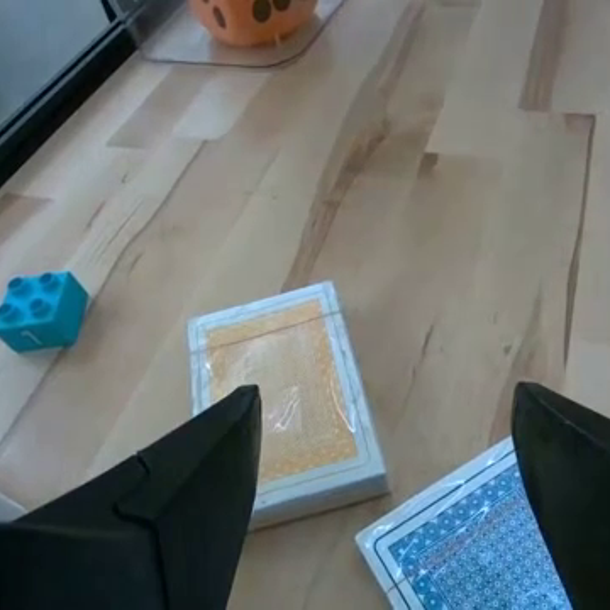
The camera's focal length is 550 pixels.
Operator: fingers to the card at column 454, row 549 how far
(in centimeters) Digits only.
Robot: 8.0
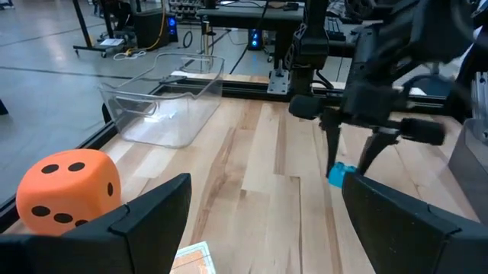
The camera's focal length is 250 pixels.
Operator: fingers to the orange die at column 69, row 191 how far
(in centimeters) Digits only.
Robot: 24.8
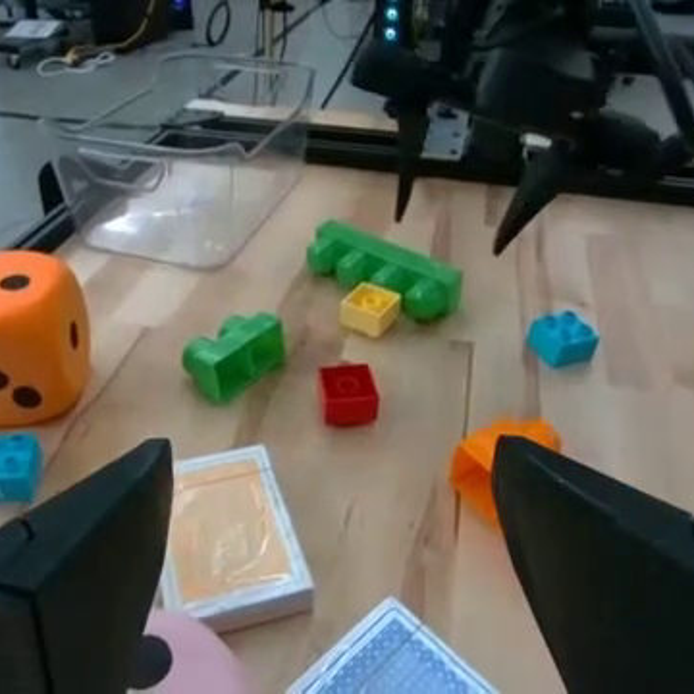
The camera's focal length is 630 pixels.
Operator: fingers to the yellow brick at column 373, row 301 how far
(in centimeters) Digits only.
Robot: 34.3
